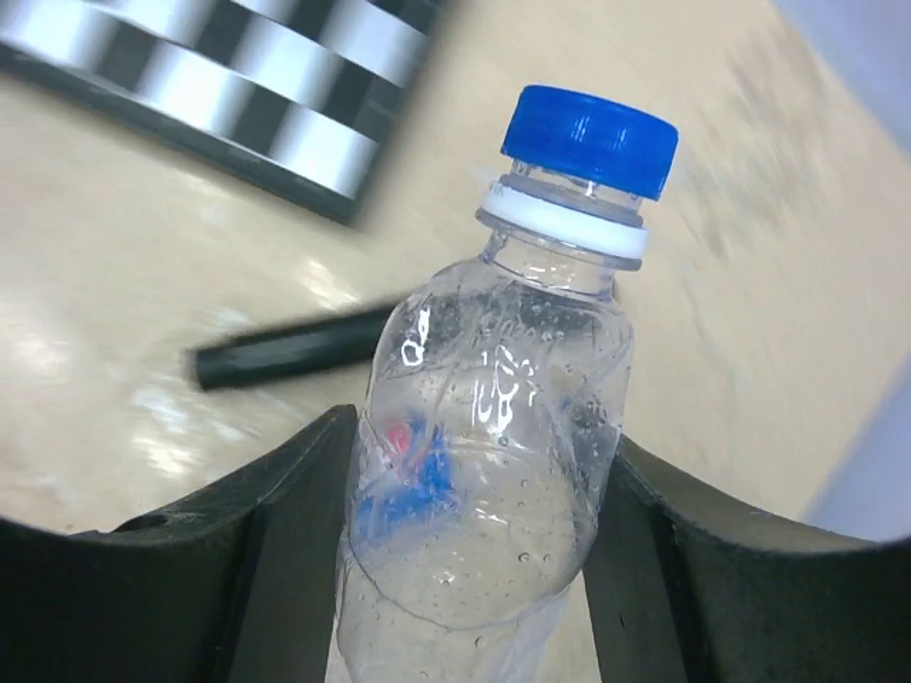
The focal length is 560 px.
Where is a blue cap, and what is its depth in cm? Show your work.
Position in the image: (599, 141)
Endpoints: (514, 116), (671, 162)
Size in the image = sqrt((671 - 514)^2 + (162 - 116)^2) = 164 px
True size: about 2.8 cm
Depth = focal length * true size / size in the image = 560 * 2.8 / 164 = 9.6 cm
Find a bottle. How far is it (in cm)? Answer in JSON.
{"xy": [488, 427], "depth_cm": 9.6}
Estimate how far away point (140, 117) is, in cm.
28.7
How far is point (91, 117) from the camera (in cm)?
30.0
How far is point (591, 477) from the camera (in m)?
0.10
